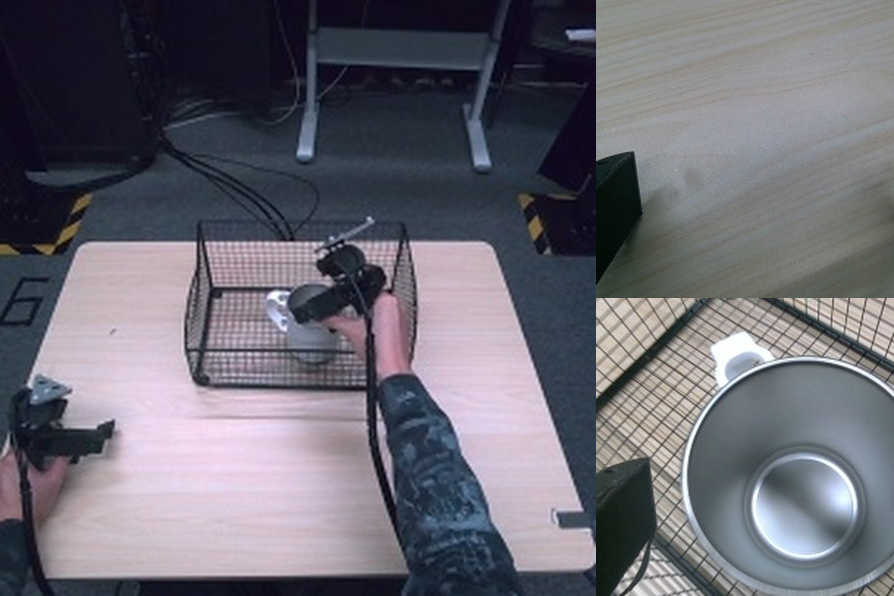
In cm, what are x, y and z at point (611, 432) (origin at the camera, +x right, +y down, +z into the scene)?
(-10.2, -1.1, 26.0)

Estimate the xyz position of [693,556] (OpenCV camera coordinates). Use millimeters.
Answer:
(-33, 72, 214)

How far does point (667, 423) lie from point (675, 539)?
0.288ft

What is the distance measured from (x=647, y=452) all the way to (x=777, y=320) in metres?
0.149

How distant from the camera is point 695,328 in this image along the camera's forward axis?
280 mm

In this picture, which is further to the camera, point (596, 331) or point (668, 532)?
point (596, 331)

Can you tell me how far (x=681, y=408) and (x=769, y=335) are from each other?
3.68 inches

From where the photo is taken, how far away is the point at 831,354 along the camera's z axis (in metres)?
0.245

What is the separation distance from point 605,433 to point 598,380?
0.165 ft

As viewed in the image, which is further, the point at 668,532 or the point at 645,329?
the point at 645,329

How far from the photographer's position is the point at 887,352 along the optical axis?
0.232m

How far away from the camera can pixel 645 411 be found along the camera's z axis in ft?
0.856

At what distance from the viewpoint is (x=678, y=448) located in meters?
0.243

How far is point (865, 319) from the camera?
24.9 centimetres

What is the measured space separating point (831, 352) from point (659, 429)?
0.479 feet

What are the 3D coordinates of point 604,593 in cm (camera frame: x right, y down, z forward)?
(-2.8, 2.9, 6.7)

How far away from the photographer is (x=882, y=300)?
25.3 cm

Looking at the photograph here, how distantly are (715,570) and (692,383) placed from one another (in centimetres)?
14.2

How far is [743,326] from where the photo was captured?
0.270 metres

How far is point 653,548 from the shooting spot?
0.731 ft
